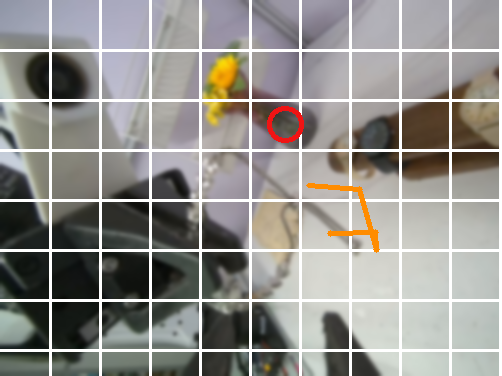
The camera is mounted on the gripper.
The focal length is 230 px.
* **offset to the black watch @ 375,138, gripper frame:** Right: 11.5 cm; up: 2.6 cm; forward: 20.7 cm
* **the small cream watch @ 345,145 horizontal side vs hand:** Right
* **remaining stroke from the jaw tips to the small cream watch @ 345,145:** 24.2 cm
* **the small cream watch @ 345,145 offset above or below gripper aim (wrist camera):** Up: 0.9 cm
